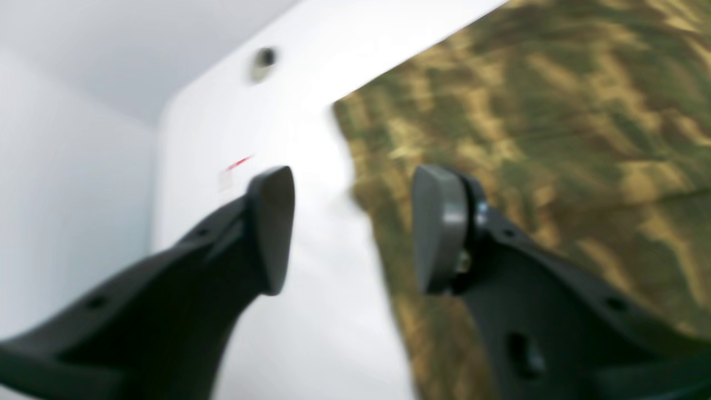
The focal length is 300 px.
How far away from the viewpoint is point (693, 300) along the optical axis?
17.0 cm

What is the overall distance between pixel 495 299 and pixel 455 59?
27.4 cm

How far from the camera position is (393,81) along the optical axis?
321 mm

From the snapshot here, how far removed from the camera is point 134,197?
56.0 centimetres

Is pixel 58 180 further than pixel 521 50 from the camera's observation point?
Yes

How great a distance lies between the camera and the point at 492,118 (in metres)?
0.26

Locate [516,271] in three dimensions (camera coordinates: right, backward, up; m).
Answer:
(0.037, -0.073, -0.016)

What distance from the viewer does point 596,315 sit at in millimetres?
52

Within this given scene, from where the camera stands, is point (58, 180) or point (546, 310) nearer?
point (546, 310)

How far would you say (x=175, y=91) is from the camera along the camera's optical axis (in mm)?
590

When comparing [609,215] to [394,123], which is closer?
[609,215]

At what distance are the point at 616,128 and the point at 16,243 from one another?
2.308 feet

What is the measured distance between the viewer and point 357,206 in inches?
11.76

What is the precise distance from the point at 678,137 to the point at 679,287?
96mm

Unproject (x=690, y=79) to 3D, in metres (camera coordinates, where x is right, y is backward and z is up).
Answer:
(0.221, -0.197, 0.083)

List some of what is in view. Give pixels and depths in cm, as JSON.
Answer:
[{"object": "camouflage t-shirt", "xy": [544, 139], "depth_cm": 23.2}]

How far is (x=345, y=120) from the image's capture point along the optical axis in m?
0.34

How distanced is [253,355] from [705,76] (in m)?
0.43
